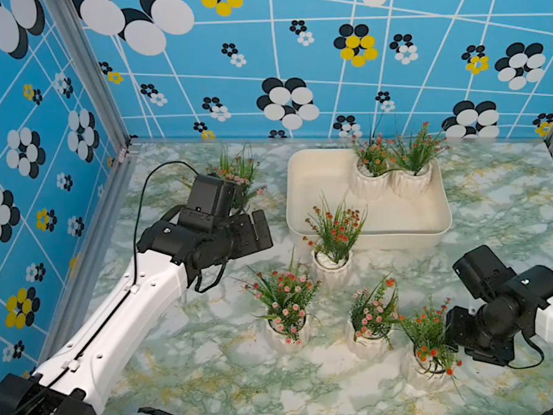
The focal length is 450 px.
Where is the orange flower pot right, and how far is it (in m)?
(427, 144), 1.031 m
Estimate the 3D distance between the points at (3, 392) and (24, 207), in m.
0.555
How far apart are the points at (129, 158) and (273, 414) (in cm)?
76.3
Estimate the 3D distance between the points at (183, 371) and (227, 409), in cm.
11.2
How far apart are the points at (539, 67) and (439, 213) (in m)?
0.429
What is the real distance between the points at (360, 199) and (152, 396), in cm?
60.5
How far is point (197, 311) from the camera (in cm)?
92.6
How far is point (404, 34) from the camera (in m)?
1.032
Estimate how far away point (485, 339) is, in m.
0.693
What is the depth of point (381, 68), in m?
1.105
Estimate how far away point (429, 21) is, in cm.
99.5
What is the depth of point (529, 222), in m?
1.067
